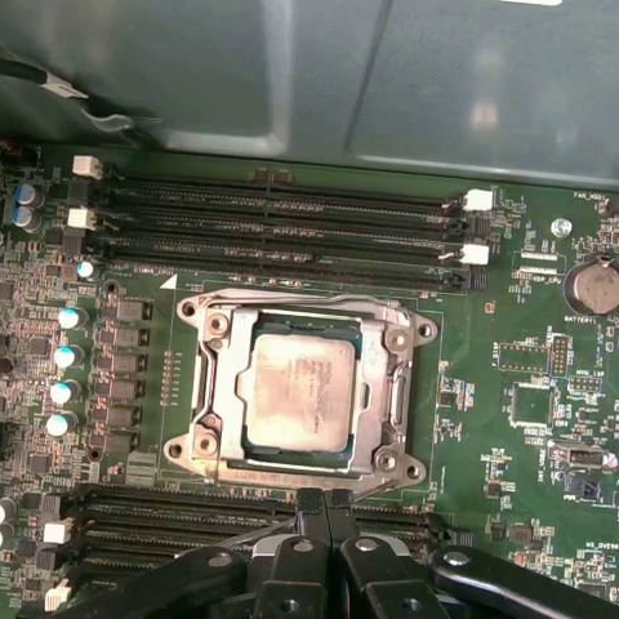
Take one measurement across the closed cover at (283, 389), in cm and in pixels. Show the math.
True span ~ 8.2 cm
Endpoints: (194, 382), (407, 400)
Span in the image = sqrt((407 - 194)**2 + (400 - 382)**2) = 214 px
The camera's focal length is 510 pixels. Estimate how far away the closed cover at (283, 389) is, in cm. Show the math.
Depth = focal length * true span / span in the image = 510 * 8.2 / 214 = 19.5 cm
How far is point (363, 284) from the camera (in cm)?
20.3
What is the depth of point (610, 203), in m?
0.204
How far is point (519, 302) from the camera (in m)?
0.204
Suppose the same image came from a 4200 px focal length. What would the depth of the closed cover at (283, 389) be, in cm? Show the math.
Depth = focal length * true span / span in the image = 4200 * 8.2 / 214 = 160.9 cm
